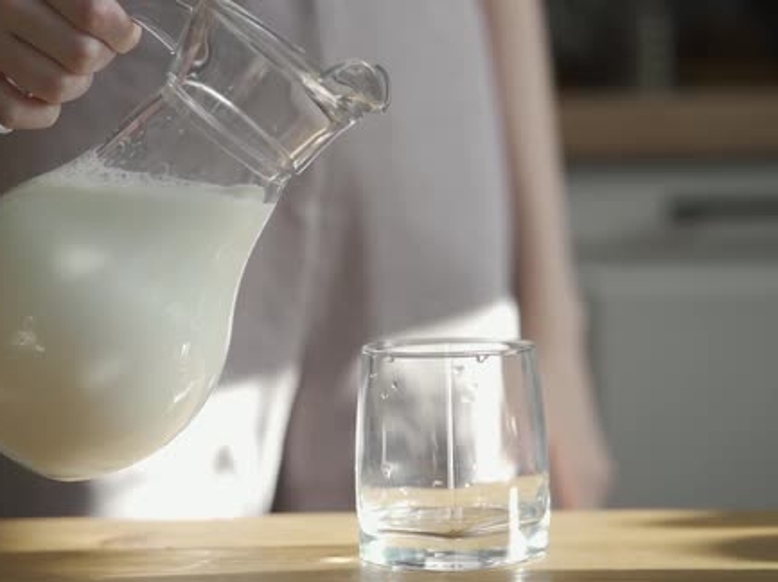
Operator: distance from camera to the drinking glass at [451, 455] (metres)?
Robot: 1.001 metres
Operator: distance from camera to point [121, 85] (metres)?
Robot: 1.300 metres
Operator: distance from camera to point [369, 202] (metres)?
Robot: 1.356 metres
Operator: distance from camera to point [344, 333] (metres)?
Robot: 1.388 metres
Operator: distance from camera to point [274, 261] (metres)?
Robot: 1.338 metres
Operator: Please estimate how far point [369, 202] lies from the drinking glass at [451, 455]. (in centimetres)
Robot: 37.4 centimetres
